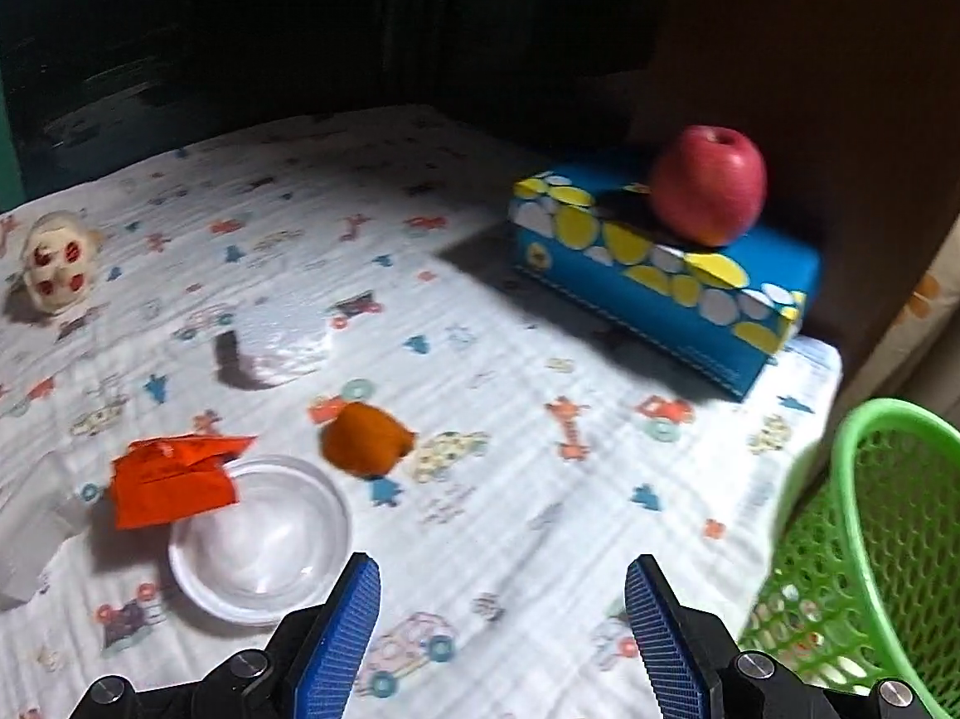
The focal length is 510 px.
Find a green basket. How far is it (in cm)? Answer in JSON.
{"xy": [902, 573], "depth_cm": 36.6}
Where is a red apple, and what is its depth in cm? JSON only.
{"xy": [708, 180], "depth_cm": 27.4}
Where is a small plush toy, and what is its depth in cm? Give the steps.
Pixel: (363, 442)
Opposite edges: (342, 470), (388, 414)
Size in pixels = sqrt((388 - 342)**2 + (470 - 414)**2) = 72 px
Real size ~ 4.0 cm
Depth = focal length * real size / size in pixels = 510 * 4.0 / 72 = 28.3 cm
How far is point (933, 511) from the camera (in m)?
0.333
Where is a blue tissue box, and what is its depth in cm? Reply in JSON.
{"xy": [727, 308], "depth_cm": 30.1}
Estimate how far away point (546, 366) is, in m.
0.347
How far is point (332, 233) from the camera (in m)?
0.425
